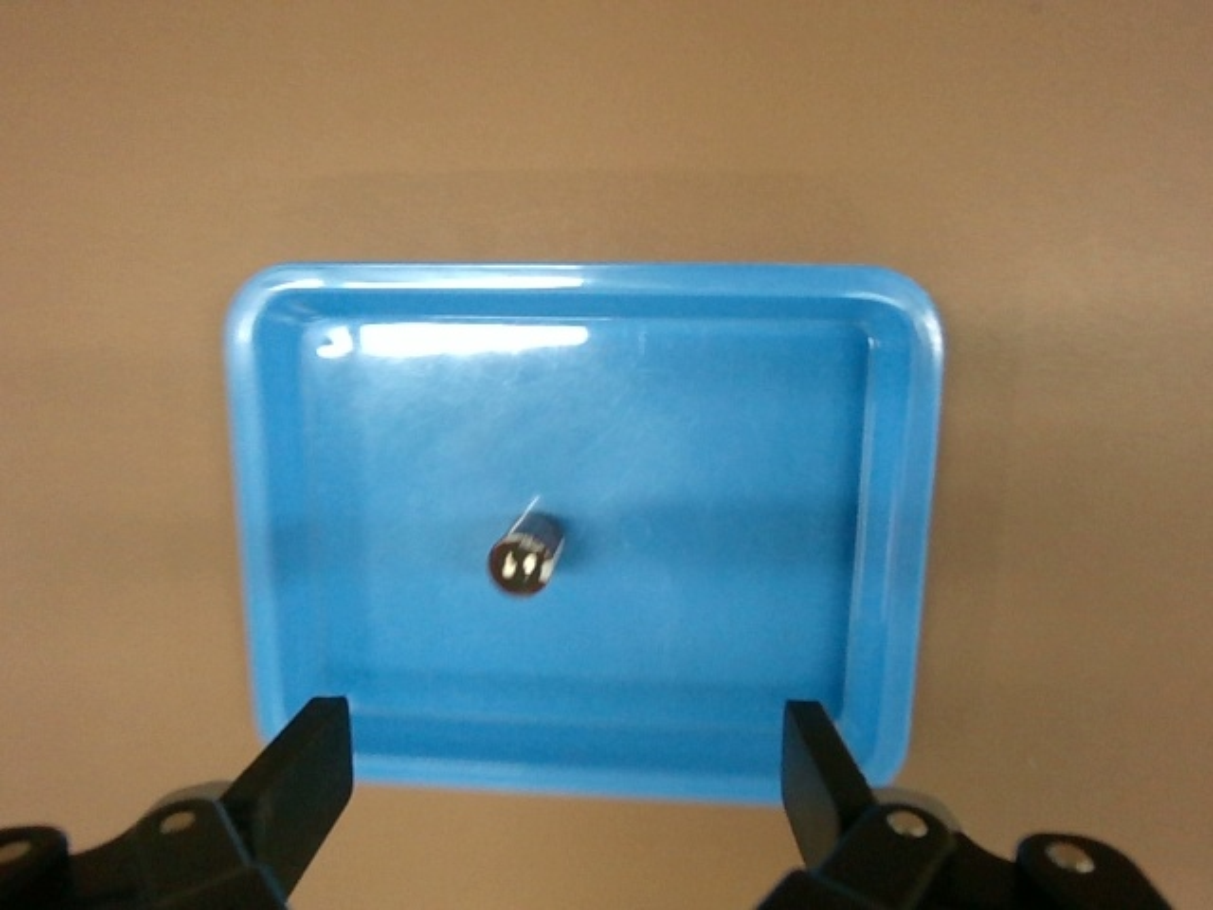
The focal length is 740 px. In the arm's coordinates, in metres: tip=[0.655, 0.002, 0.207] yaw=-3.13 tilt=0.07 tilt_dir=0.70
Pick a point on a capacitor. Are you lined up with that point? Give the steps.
Capacitor: at (522, 556)
Going straight down, the gripper lands at: (616, 528)
Offset right in the picture ≈ -0.041 m
Offset up in the picture ≈ -0.003 m
Picture right, in the arm's axes = (cos(yaw), sin(yaw)) = (cos(-3.13), sin(-3.13)) = (-1.000, -0.012)
Picture up, in the arm's axes = (-sin(yaw), cos(yaw)) = (0.012, -1.000)
Move = offset right · picture right + offset up · picture up = -0.041 · (-1.000, -0.012) + (-0.003) · (0.012, -1.000) = (0.041, 0.003) m
Goal = tip + move = (0.655, 0.002) + (0.041, 0.003) = (0.696, 0.005) m
Distance to move = √(0.041² + 0.003²) = 0.041 m
Lined up (within 0.02 m)? 0.041 ≥ 0.02, so no
